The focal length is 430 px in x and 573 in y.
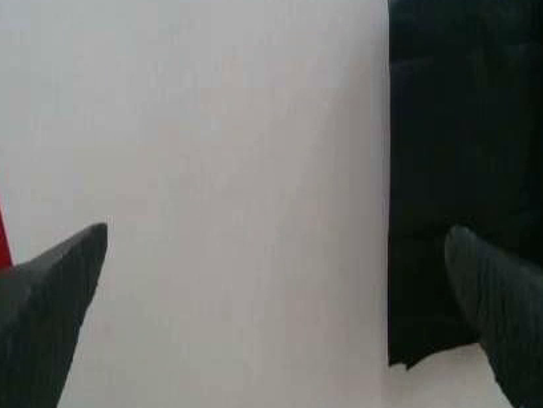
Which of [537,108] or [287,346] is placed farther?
[287,346]

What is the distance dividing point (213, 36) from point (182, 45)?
3.4cm

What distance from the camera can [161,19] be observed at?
1.492 ft

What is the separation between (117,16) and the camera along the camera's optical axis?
1.497 ft

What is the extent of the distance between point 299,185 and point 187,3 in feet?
0.606

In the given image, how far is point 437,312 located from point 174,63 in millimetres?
340

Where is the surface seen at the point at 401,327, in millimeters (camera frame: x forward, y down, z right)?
(456, 98, 136)

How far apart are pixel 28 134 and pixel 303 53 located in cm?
32.1

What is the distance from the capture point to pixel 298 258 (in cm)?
49.3

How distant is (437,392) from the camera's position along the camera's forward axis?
0.513 meters

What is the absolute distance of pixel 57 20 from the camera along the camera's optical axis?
46.1 centimetres

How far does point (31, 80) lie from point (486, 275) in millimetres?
504

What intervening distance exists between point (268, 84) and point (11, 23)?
290mm

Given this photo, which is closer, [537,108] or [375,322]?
[537,108]

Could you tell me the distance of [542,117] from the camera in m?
0.422

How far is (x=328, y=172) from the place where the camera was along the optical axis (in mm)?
474

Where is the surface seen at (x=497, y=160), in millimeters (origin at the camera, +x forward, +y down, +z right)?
(430, -31, 216)

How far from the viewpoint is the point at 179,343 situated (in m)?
0.523

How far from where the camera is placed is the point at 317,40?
1.476ft

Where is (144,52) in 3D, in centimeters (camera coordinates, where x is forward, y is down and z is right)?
(46.2, -12.1, -13.7)
